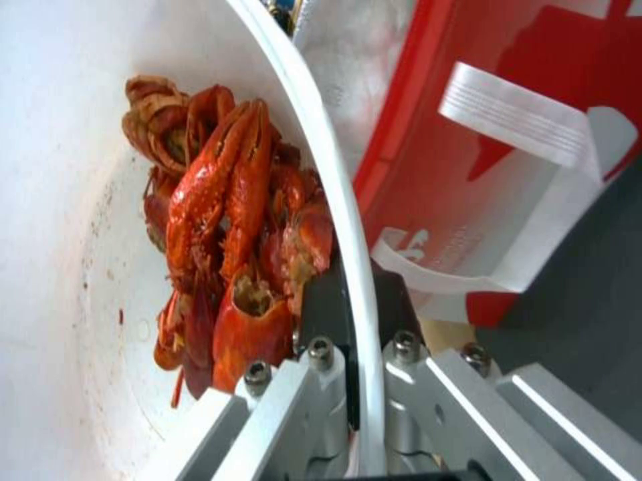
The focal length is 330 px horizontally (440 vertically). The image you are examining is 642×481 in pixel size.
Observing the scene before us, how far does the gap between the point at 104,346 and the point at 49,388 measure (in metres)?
0.03

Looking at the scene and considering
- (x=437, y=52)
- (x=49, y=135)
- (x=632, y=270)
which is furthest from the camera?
(x=632, y=270)

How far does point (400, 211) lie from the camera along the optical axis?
33.2cm

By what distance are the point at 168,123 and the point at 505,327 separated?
17.68 inches

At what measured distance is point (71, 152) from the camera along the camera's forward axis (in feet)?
0.63

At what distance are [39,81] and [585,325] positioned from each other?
0.50 metres

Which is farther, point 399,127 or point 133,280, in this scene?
point 399,127

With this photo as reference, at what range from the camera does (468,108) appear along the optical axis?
0.845ft

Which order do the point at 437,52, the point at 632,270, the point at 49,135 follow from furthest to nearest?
the point at 632,270, the point at 437,52, the point at 49,135

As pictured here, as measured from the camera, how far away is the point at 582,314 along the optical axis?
36.3cm

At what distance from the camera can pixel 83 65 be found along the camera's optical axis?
0.17 meters

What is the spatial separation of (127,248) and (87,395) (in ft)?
0.24

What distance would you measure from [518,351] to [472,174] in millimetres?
224

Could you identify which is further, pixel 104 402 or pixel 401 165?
pixel 401 165

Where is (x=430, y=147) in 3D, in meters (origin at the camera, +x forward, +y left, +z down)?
(0.288, -0.097, -0.062)

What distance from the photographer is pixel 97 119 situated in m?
0.19

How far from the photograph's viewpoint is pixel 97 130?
0.628ft

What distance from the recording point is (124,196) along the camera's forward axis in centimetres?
20.3

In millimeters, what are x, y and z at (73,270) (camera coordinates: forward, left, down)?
(202, 154, 14)

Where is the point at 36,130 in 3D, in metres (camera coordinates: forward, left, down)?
(0.180, 0.159, -0.046)

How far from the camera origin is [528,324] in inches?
16.33

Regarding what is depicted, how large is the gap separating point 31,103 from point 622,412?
1.695 ft
